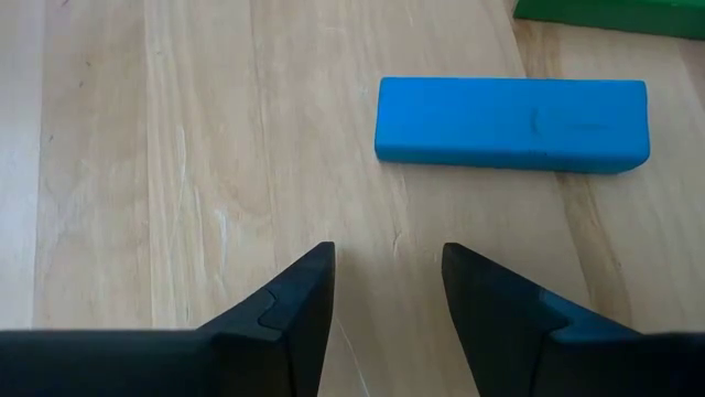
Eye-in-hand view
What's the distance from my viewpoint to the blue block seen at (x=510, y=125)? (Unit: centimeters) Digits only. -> 10.3
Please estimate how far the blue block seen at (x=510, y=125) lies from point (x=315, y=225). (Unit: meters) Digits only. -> 0.068
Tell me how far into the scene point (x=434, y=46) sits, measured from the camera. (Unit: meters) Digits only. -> 0.127
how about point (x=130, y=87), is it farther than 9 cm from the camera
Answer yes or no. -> yes
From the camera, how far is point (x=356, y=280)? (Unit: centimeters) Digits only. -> 11.5
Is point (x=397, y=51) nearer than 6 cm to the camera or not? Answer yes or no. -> no
